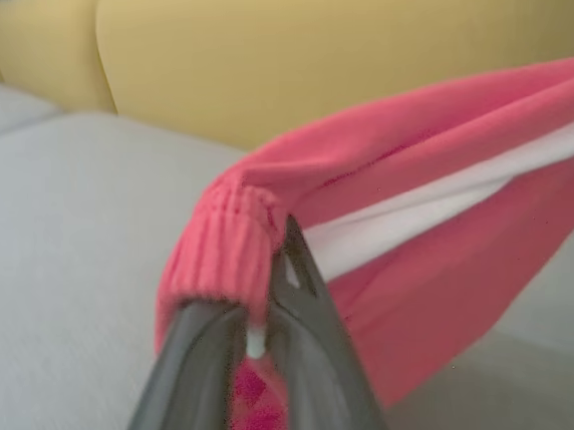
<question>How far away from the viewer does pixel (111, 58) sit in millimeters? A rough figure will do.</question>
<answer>1236 millimeters.</answer>
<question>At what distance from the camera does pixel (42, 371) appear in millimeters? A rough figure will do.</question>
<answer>431 millimeters.</answer>
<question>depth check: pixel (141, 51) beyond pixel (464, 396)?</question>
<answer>Yep.</answer>
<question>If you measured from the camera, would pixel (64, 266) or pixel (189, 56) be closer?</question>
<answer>Pixel (64, 266).</answer>
